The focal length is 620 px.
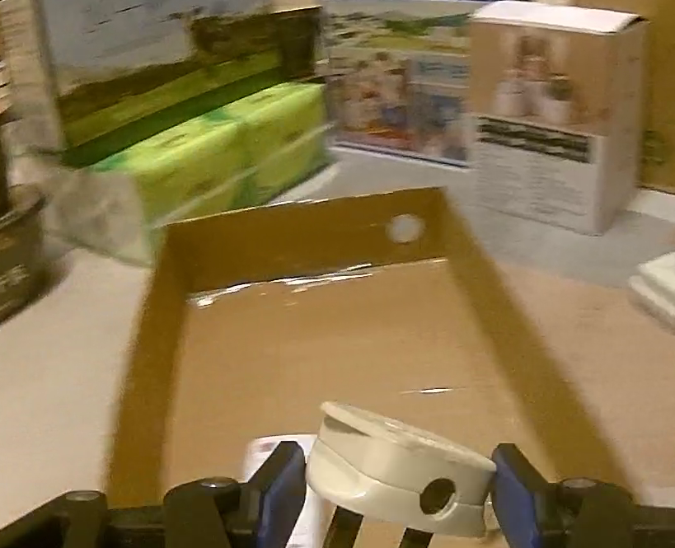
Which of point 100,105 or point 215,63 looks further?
point 215,63

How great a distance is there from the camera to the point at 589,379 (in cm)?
35.0

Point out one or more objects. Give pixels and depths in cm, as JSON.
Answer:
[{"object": "cream plug adapter", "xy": [396, 473], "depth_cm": 13.0}, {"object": "shallow cardboard tray", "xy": [145, 312], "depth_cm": 35.2}]

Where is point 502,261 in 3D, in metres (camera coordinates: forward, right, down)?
(0.481, 0.131, -0.011)

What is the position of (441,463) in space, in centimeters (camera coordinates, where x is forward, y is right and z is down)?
(13.1, 2.3, 4.2)

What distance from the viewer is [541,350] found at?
0.295 m

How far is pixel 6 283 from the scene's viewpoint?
1.574ft

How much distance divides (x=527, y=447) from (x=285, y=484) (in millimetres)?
226

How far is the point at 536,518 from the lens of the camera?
0.097m

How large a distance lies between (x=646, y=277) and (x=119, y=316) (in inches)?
15.75

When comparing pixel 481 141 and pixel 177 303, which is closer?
pixel 177 303

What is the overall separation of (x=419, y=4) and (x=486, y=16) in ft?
0.424

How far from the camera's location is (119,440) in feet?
0.871

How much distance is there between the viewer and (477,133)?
0.531 m

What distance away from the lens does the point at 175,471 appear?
1.044 feet

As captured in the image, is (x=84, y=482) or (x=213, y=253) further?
(x=213, y=253)

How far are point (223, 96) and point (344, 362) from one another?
347 millimetres

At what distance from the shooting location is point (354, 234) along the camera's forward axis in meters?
0.468
